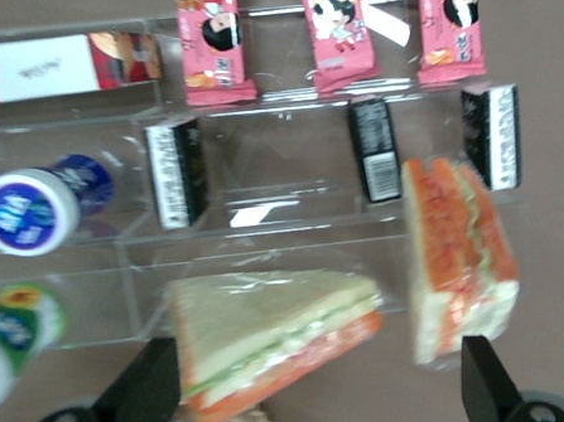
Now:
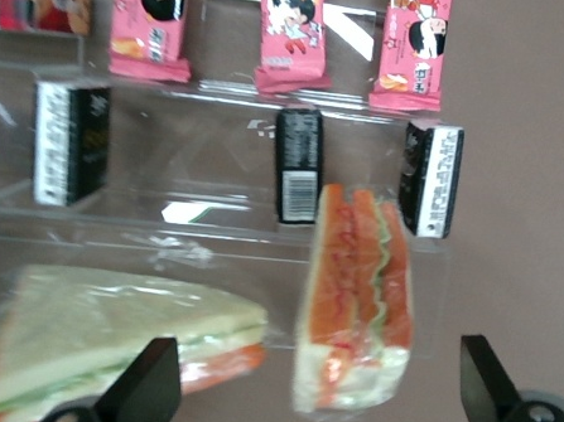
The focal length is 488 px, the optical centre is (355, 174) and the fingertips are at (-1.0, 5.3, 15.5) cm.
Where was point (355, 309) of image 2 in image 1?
[461, 258]
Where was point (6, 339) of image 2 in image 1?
[188, 336]
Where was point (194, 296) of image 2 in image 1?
[314, 280]
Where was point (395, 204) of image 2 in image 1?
[470, 165]
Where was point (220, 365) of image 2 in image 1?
[348, 334]
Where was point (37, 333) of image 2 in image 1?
[207, 328]
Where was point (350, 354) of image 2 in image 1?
[467, 296]
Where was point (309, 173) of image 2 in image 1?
[387, 154]
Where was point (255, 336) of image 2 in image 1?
[371, 305]
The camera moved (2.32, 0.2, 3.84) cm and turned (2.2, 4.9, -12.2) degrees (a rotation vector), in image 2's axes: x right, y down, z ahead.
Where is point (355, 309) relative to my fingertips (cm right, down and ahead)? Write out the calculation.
Same point in image 1: (461, 258)
Lens distortion: small
Corrected for the turn = (461, 258) rotated by (-2.2, -4.9, 12.2) degrees = (397, 292)
Shift in x = 397 - 355 = 42 px
Pixels from centre = 397 - 355 = 42 px
Depth = (focal length * move right - pixels from centre * move ahead) / shift = (488 * 2.32 - 42 * 3.84) / 42 = (1132.16 - 161.28) / 42 = 970.88 / 42 = 23.1 cm
Right of the camera = (x - centre x) * depth / focal length = (355 - 355) * 23.1 / 488 = 0.0 cm
Down from the camera = (y - centre y) * depth / focal length = (309 - 174) * 23.1 / 488 = 6.4 cm
Offset = (right, down, depth) - fingertips = (0.0, 6.4, 23.1) - (-1.0, 5.3, 15.5) = (1.0, 1.1, 7.6) cm
Between the fingers? no
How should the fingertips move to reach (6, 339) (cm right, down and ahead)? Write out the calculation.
Same point in image 1: (188, 336)
Lens distortion: small
Corrected for the turn = (188, 336) rotated by (-2.2, -4.9, 12.2) degrees = (103, 318)
Shift in x = 103 - 6 = 97 px
Pixels from centre = 103 - 355 = -252 px
Depth = (focal length * move right - pixels from centre * move ahead) / shift = (488 * 2.32 - (-252) * 3.84) / 97 = (1132.16 - (-967.68)) / 97 = 2099.84 / 97 = 21.6 cm
Right of the camera: about -15.6 cm
Down from the camera: about 7.4 cm
Offset = (right, down, depth) - fingertips = (-15.6, 7.4, 21.6) - (-1.0, 5.3, 15.5) = (-14.6, 2.1, 6.1) cm
Between the fingers? no
